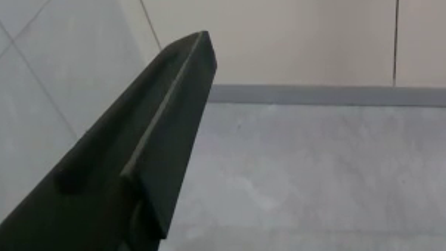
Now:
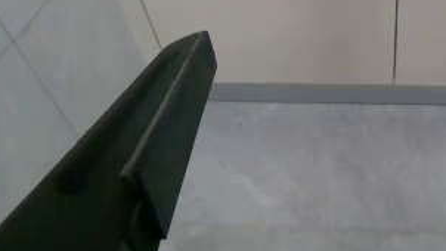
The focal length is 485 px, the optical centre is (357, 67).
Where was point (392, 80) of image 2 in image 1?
[392, 82]
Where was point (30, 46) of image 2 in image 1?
[29, 48]
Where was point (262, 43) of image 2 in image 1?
[261, 45]
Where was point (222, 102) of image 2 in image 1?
[221, 104]
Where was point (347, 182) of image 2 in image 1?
[347, 184]
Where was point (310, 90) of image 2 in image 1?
[310, 92]
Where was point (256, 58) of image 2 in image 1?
[255, 59]
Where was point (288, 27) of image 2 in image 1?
[288, 28]
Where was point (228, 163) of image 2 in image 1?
[227, 164]
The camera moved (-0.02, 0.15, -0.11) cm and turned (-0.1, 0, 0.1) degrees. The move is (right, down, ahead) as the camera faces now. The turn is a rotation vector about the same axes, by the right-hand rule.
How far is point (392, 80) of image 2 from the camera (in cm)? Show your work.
Same point in image 1: (392, 82)
Lens distortion: small
Without the rotation = (392, 82) rotated by (0.1, 0, -0.1) degrees = (392, 81)
Parallax in y = 81 - 80 = 1 px, too small to triangulate
Depth by eye ≈ 86.1 cm
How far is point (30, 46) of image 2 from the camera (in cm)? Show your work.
Same point in image 1: (29, 48)
Lens distortion: small
Without the rotation = (29, 48) rotated by (0.1, 0, -0.1) degrees = (29, 48)
Parallax in y = 48 - 46 = 2 px, too small to triangulate
Depth by eye ≈ 54.4 cm
